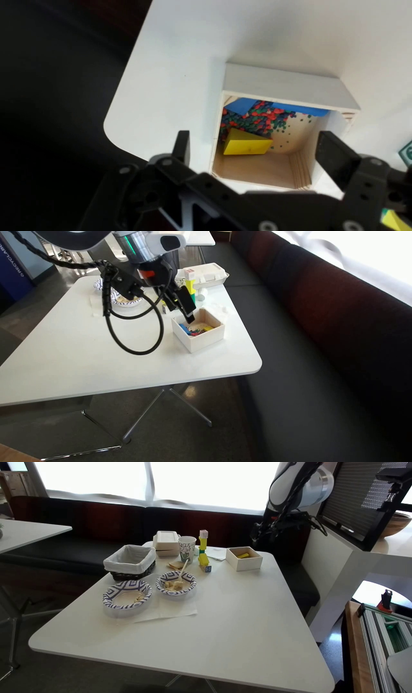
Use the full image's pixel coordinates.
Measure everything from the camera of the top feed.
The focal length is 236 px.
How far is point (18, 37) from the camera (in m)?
0.526
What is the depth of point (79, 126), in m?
0.666
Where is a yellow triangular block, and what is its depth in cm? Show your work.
Location: (247, 145)
Edge pixels: (225, 140), (266, 152)
Apparent size = √((266 - 225)² + (152 - 140)²) = 43 px
Physical size ≈ 6.2 cm
Distance = focal length · physical size / apparent size = 236 · 6.2 / 43 = 34.0 cm
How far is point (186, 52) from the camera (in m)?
0.263
